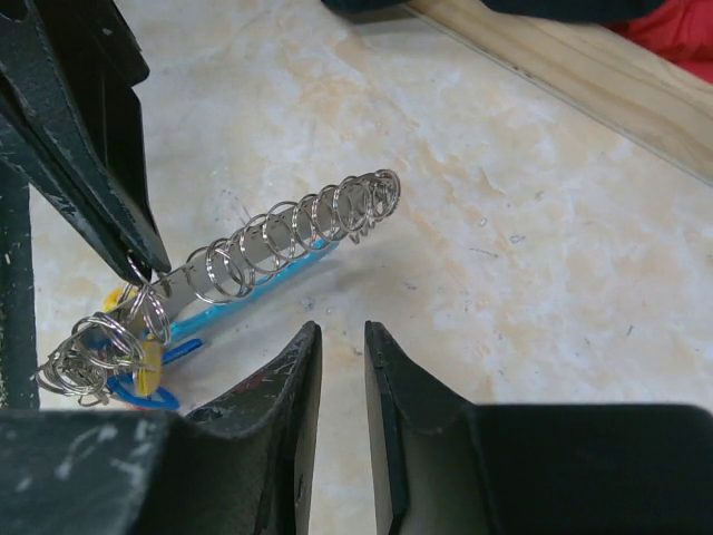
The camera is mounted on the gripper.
**Question:** left/right distance from the fingertips to the coil
Give it in inches. Just the number. Use signs: + is right.
**Answer:** -3.7

**Question:** tcp to the coil along the approach axis, how far
Give it in inches. Just the number.
**Answer:** 0.2

